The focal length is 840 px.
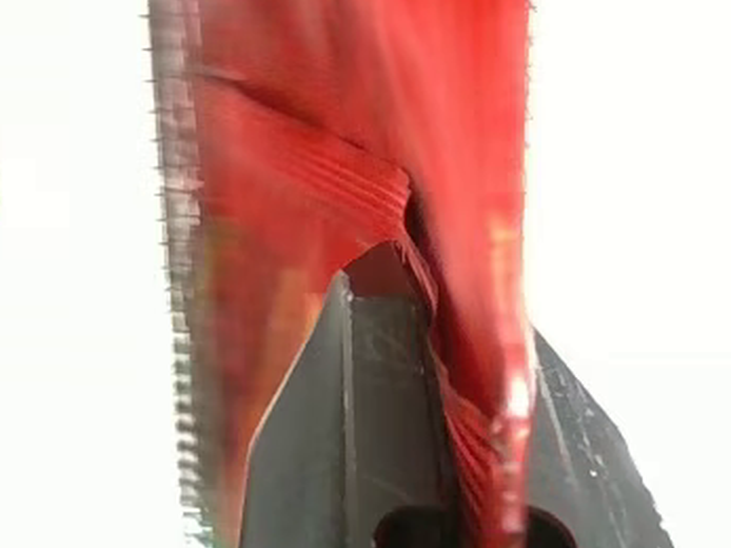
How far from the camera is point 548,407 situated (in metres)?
0.07

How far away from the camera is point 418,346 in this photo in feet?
0.24

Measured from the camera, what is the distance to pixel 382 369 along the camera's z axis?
7.1 cm

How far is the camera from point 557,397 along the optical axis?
0.239 feet

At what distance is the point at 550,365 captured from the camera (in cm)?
7.5

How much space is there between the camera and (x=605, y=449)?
7.2 centimetres

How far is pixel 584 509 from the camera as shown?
0.07m

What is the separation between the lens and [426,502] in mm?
65
